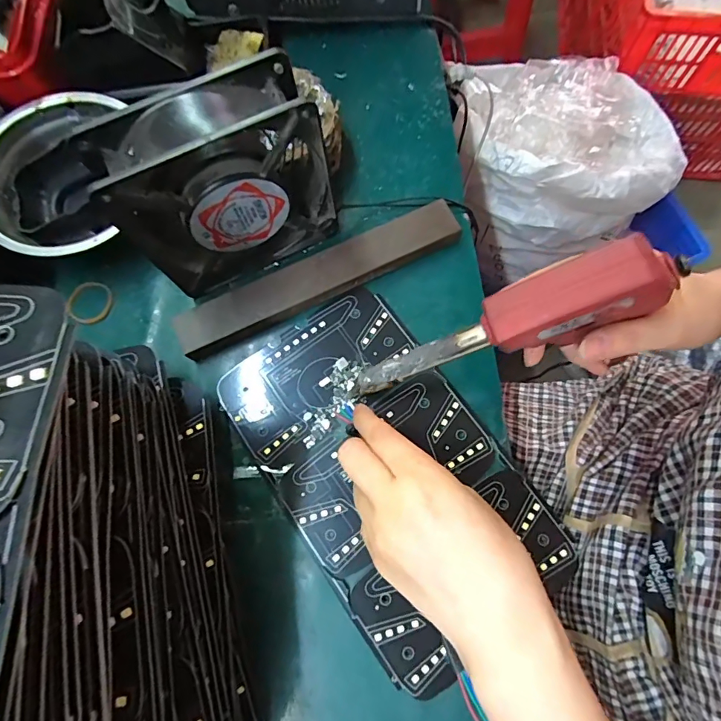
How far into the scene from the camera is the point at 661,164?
695 mm

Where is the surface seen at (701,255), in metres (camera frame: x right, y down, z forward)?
(0.657, -0.202, 0.823)

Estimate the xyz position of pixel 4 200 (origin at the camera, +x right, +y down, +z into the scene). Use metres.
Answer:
(-0.252, -0.114, 0.323)

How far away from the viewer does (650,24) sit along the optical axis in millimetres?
812

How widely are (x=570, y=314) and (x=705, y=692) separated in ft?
0.581

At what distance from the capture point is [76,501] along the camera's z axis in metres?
0.170

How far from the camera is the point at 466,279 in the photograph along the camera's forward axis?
1.029 feet

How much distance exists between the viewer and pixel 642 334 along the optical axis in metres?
0.225

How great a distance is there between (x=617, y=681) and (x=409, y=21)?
51.8cm

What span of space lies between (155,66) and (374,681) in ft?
1.437

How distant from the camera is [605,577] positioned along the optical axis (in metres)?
0.300

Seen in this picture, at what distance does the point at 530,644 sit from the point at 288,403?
0.627 ft

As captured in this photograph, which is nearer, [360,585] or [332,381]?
[360,585]

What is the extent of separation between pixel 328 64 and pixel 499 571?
0.398m

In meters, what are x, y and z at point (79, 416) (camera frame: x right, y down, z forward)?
(-0.114, 0.023, 0.182)

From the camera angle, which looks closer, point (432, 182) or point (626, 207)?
point (432, 182)

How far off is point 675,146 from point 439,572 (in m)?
0.863

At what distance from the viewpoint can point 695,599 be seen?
20.2 centimetres

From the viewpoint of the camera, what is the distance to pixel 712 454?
22.2 centimetres

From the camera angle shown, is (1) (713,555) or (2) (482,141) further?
(2) (482,141)

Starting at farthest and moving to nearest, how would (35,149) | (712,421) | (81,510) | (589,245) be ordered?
1. (589,245)
2. (35,149)
3. (712,421)
4. (81,510)

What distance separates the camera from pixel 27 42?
0.324 m

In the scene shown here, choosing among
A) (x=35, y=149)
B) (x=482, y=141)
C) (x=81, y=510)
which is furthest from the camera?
(x=482, y=141)
